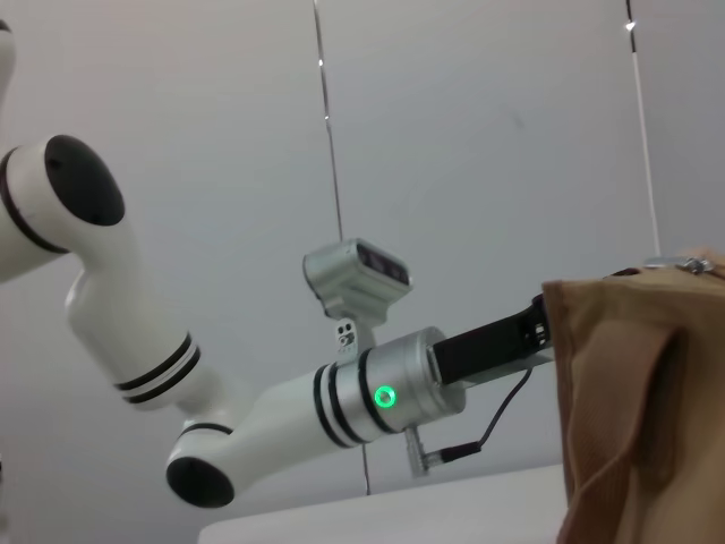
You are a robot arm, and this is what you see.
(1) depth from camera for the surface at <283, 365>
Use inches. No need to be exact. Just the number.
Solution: 32
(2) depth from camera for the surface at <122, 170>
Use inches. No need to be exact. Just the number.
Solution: 31
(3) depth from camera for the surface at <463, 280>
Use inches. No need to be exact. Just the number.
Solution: 34
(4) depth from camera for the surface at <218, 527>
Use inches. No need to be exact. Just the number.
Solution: 31
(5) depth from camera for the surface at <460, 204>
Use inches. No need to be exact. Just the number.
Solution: 34
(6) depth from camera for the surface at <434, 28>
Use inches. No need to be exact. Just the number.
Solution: 34
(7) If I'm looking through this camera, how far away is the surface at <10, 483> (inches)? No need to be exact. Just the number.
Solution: 30
